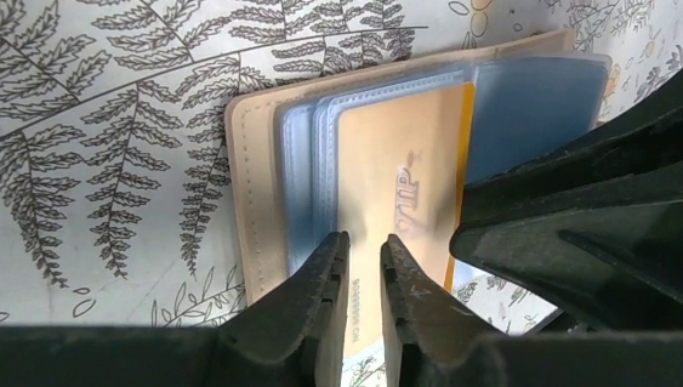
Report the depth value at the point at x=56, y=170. 106 mm.
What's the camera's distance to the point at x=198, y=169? 126 mm.
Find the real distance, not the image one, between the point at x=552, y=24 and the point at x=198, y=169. 158 mm.
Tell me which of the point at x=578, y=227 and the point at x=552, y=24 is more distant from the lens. The point at x=552, y=24.
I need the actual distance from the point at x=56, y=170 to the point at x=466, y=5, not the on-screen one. 129 mm.
